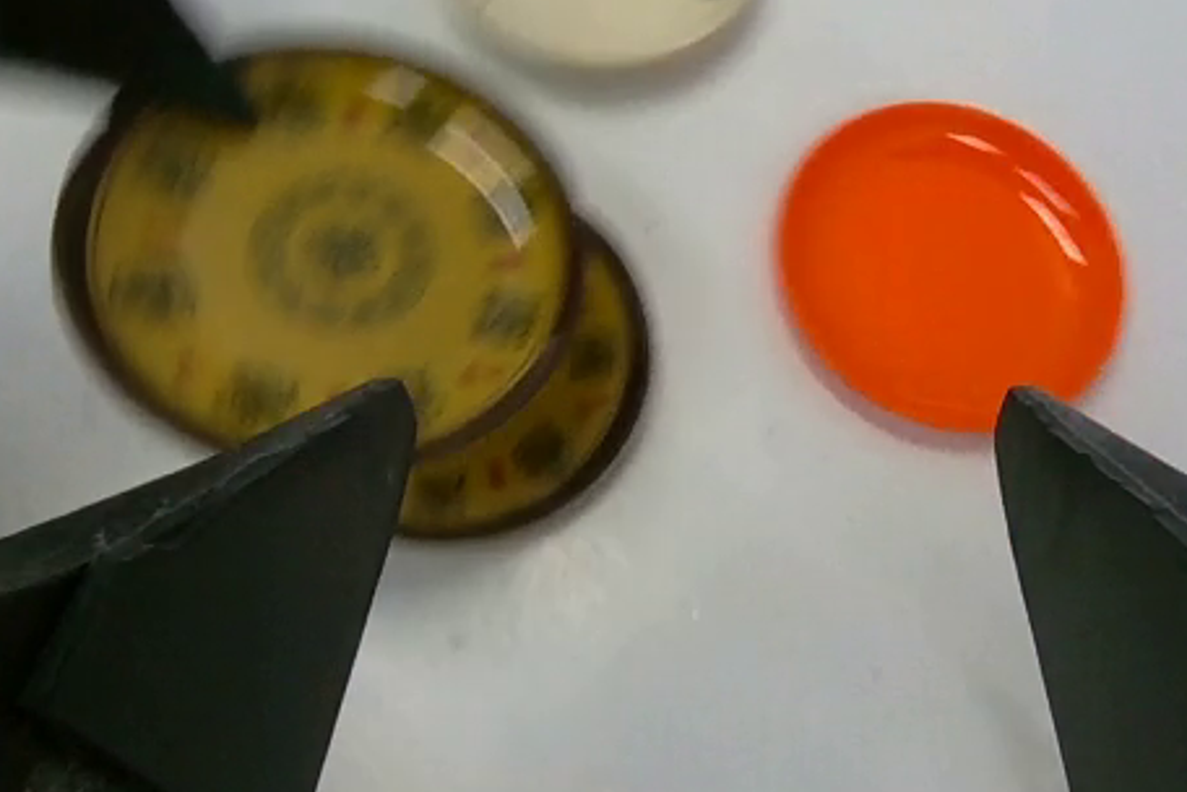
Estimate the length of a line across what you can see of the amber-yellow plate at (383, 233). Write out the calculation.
Physical size ≈ 15.3 cm
Edges: (55, 239), (578, 258)
Size in the image = √((578 - 55)² + (258 - 239)²) = 523 px
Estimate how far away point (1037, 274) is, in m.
0.444
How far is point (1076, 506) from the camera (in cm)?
11.4
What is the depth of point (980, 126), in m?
0.468
